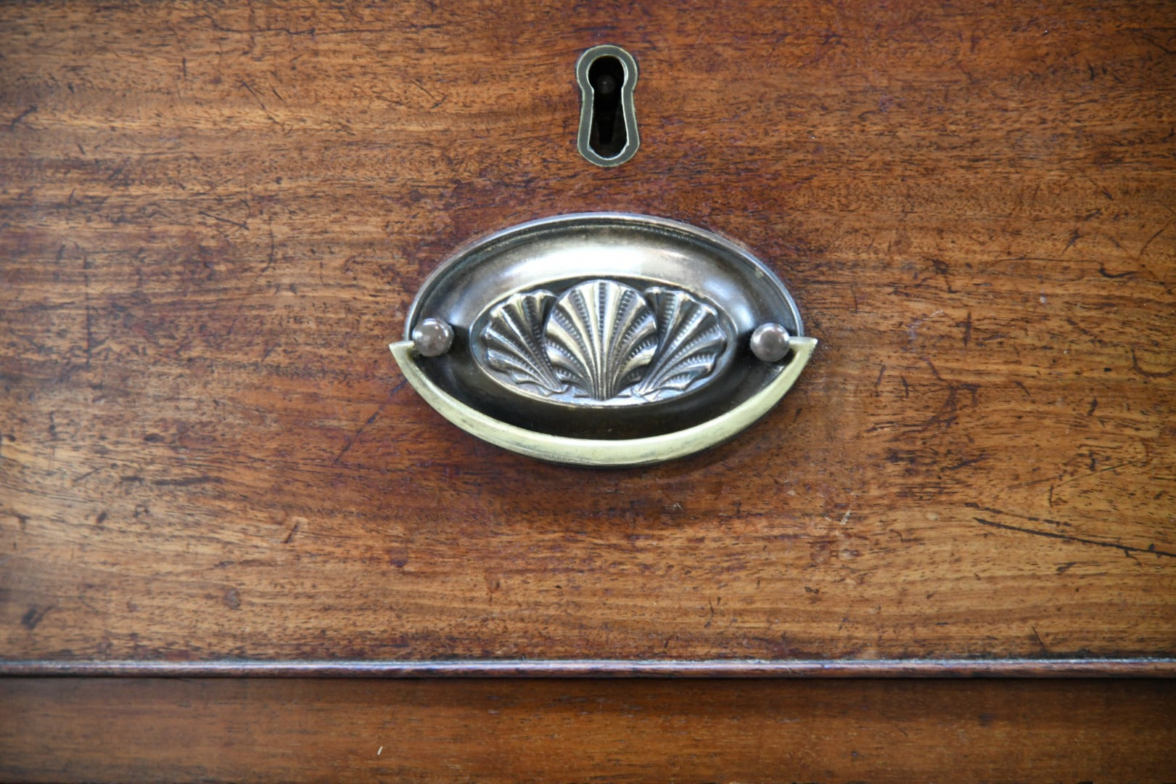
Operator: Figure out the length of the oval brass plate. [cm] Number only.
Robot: 9.8
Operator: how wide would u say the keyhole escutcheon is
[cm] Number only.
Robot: 1.2
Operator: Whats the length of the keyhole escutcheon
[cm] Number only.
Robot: 2.8
